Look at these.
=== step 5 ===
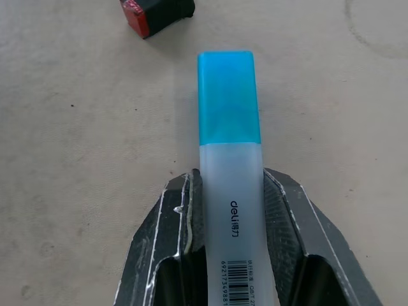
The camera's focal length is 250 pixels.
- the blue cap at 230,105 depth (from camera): 97 millimetres
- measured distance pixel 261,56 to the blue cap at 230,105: 45 millimetres
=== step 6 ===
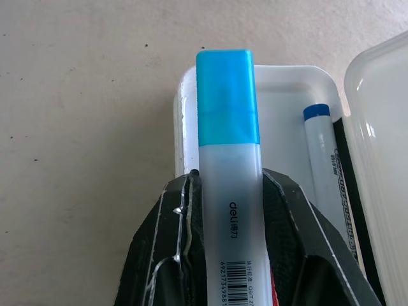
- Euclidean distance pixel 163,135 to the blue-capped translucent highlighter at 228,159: 57 millimetres
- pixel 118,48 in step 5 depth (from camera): 124 millimetres
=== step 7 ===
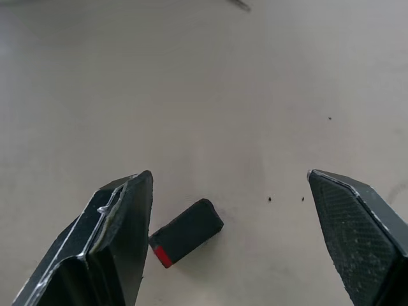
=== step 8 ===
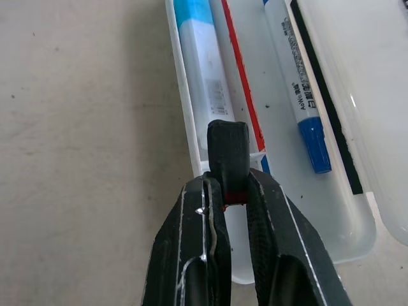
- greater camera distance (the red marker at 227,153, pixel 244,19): pixel 244,19
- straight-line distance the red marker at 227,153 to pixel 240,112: 63 millimetres
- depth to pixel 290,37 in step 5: 128 millimetres
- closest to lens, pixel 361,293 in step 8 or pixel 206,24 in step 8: pixel 361,293 in step 8
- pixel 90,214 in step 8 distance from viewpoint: 133 millimetres
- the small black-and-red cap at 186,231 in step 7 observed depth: 113 millimetres
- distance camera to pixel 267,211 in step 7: 123 millimetres
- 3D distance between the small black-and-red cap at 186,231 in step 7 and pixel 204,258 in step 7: 17 millimetres
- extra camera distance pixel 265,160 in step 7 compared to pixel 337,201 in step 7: 52 millimetres
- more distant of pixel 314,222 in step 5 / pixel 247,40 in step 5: pixel 247,40 in step 5
